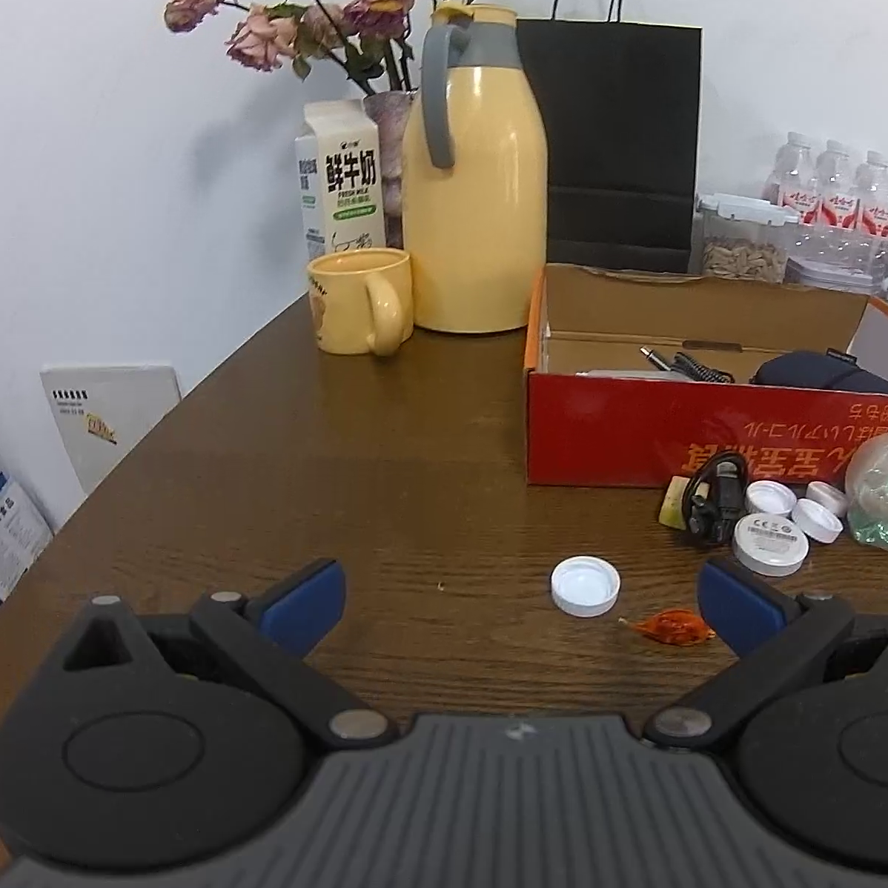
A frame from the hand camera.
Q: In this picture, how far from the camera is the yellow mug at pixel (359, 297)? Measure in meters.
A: 0.446
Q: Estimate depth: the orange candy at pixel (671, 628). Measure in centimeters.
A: 21.2
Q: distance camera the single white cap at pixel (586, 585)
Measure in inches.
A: 9.3
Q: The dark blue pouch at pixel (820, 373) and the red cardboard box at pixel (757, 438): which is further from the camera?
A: dark blue pouch
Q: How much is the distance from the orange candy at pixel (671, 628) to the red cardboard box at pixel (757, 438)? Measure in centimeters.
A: 12.5
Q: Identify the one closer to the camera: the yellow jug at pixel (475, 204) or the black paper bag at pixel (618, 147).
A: yellow jug
